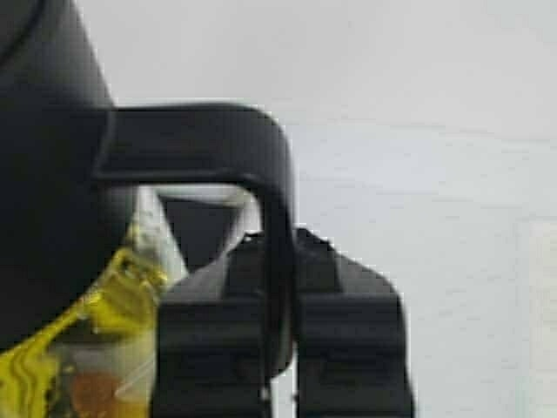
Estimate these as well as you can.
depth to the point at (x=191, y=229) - 0.59 m
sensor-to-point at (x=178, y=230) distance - 0.58 m
